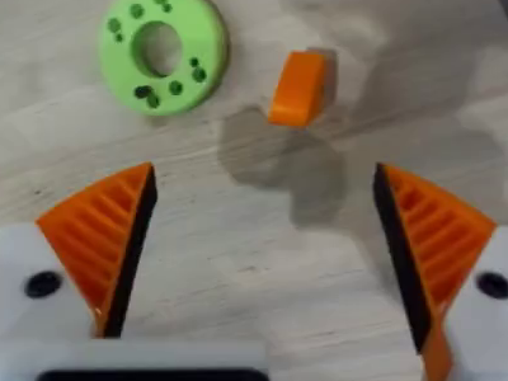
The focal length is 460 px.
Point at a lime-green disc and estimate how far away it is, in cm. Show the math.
Position in the image: (158, 4)
Edges: (99, 48), (226, 48)
Span in pixels = 226 - 99 = 127 px
True span ≈ 9.0 cm
Depth = focal length · true span / span in pixels = 460 · 9.0 / 127 = 32.6 cm
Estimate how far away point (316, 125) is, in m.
0.320
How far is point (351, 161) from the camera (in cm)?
32.0
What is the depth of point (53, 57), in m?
0.352
